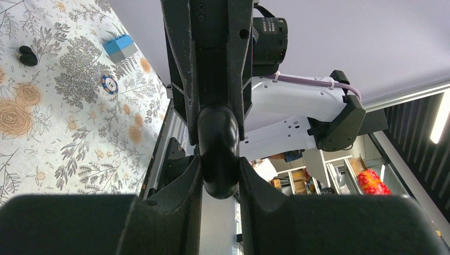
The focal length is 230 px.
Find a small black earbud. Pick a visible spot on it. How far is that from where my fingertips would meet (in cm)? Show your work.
Where the fingertips would meet: at (222, 158), depth ≈ 14.9 cm
Small black earbud: at (28, 58), depth ≈ 30.1 cm
Forward = object depth - fingertip depth = 30.1 - 14.9 = 15.2 cm
Right of the fingertips ≈ -26.1 cm
Down from the fingertips ≈ -11.4 cm
Straight-line distance = sqrt(forward^2 + right^2 + down^2) = sqrt(15.2^2 + (-26.1)^2 + (-11.4)^2) = 32.3 cm
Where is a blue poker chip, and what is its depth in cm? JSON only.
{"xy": [110, 85], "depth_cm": 44.6}
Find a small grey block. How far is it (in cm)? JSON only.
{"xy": [121, 55], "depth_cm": 47.1}
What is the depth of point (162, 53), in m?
0.669
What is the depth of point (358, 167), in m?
4.013
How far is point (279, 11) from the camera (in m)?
0.594
